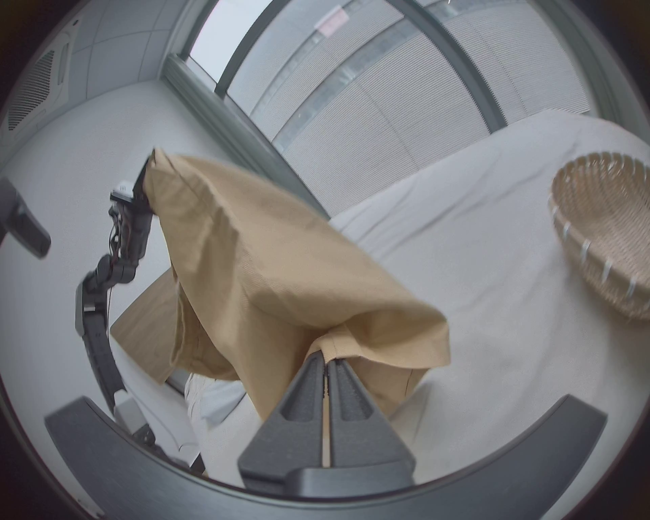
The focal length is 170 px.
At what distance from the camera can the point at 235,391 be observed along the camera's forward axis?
13.94 inches

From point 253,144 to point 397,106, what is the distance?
1082 millimetres

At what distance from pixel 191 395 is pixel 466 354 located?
3.118ft

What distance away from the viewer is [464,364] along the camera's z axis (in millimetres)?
151

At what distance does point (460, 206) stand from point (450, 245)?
153 mm

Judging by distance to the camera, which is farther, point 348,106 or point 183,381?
point 348,106

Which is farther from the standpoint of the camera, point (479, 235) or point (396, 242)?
point (396, 242)

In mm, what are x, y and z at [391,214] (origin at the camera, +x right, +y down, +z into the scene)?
(257, -180, 638)

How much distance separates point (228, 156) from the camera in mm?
1329

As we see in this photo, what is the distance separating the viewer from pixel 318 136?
1.127 m

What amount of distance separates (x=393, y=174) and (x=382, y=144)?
223 mm

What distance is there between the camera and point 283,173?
4.213 ft

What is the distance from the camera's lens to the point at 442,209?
0.415 metres

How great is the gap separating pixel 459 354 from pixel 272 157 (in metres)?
1.534

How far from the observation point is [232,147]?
124.6cm

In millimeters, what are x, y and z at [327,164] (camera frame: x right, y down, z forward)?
(25, -748, 1262)

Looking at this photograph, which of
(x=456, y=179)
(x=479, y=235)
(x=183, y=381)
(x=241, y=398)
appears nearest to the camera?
(x=479, y=235)

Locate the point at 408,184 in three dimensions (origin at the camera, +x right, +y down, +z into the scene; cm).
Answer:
(42.9, -39.0, 80.4)

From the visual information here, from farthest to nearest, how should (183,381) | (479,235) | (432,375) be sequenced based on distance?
(183,381) → (479,235) → (432,375)

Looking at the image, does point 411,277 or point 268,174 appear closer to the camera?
point 411,277

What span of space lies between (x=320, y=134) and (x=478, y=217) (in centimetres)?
122.6

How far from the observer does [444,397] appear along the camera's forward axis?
13.9 cm

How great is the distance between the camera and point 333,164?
1251 mm
